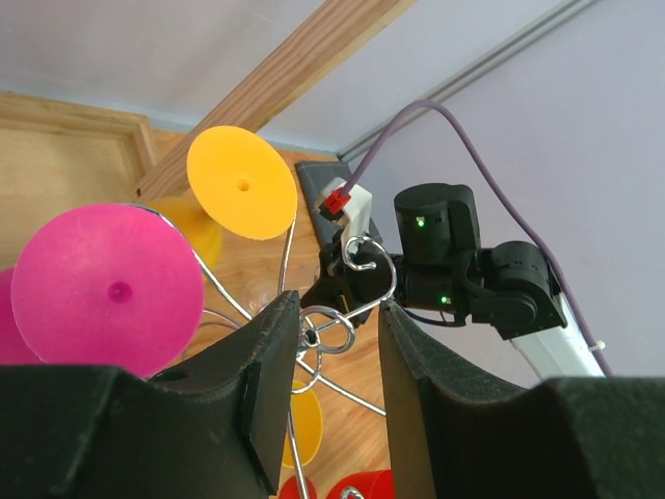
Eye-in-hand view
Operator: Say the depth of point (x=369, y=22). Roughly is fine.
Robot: 32 centimetres.
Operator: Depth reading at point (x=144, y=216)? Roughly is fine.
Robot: 18 centimetres.
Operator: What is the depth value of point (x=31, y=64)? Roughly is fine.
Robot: 48 centimetres.
